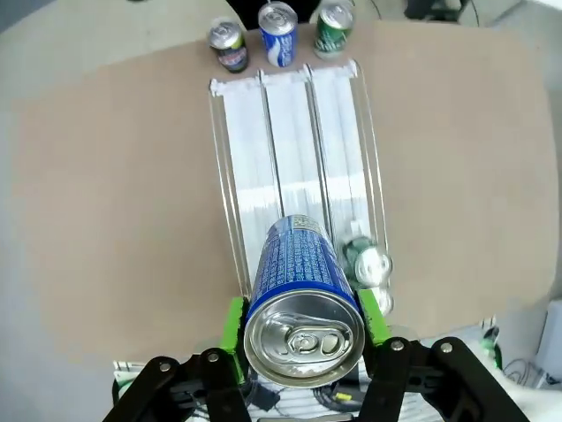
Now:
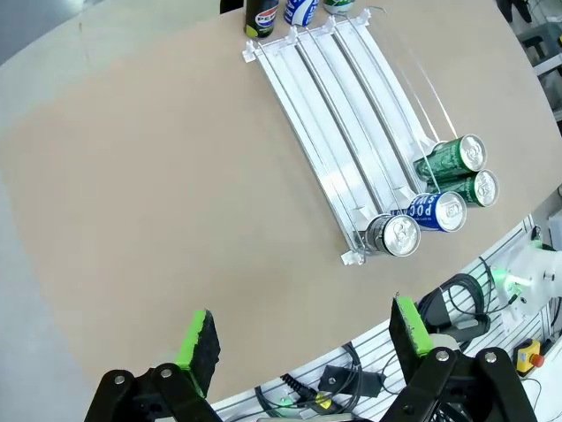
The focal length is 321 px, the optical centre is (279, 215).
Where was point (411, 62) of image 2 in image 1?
[389, 129]
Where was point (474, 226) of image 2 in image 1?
[391, 315]
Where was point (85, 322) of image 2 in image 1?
[47, 268]
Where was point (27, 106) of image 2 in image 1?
[83, 39]
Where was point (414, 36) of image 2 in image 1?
[408, 100]
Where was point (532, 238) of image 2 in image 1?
[485, 336]
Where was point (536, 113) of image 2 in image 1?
[535, 220]
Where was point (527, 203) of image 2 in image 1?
[474, 310]
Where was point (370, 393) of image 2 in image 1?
[260, 404]
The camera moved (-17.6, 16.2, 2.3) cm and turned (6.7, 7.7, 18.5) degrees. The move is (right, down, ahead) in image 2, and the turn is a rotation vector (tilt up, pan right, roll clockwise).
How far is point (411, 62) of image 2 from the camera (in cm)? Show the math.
Same point in image 1: (389, 129)
Lens distortion: too large to triangulate
Depth ≈ 51.8 cm
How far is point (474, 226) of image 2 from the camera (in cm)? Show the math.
Same point in image 1: (391, 315)
Lens distortion: too large to triangulate
Depth ≈ 53.0 cm
